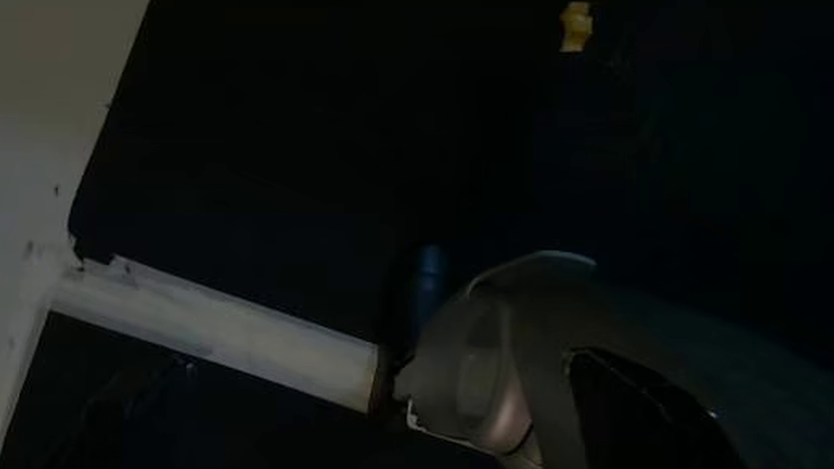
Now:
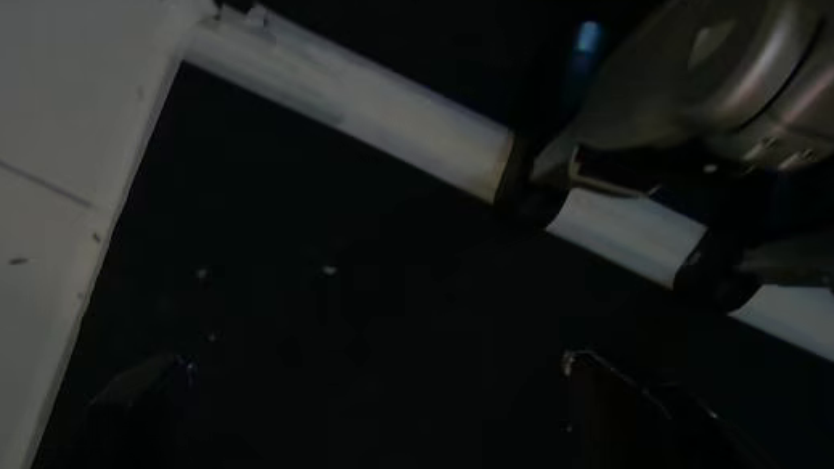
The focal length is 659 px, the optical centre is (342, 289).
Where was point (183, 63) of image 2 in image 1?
[51, 313]
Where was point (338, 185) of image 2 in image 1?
[214, 412]
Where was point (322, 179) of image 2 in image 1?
[198, 408]
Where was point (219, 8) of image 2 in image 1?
[81, 262]
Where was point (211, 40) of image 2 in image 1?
[76, 291]
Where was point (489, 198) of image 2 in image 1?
[363, 408]
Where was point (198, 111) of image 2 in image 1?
[69, 356]
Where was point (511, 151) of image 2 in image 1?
[377, 365]
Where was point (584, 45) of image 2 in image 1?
[429, 267]
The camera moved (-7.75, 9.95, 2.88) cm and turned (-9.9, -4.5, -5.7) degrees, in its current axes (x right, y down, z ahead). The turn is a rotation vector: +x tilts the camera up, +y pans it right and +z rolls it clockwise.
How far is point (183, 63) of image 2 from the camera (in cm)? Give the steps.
In image 1: (51, 313)
Lens distortion: small
With the camera's turn undone = (51, 313) rotated by (9.9, 4.5, 5.7) degrees = (113, 174)
Shift in y = 174 - 63 = 111 px
Pixels from centre = 174 - 289 = -115 px
Depth = (focal length × move down - pixels from centre × move ahead) / shift = (659 × 9.95 - (-115) × 2.88) / 111 = (6557.05 - (-331.2)) / 111 = 6888.25 / 111 = 62.1 cm
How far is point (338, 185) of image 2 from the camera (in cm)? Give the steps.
In image 1: (214, 412)
Lens distortion: small
With the camera's turn undone = (214, 412) rotated by (9.9, 4.5, 5.7) degrees = (263, 286)
Shift in y = 286 - 185 = 101 px
Pixels from centre = 286 - 289 = -3 px
Depth = (focal length × move down - pixels from centre × move ahead) / shift = (659 × 9.95 - (-3) × 2.88) / 101 = (6557.05 - (-8.64)) / 101 = 6565.69 / 101 = 65.0 cm
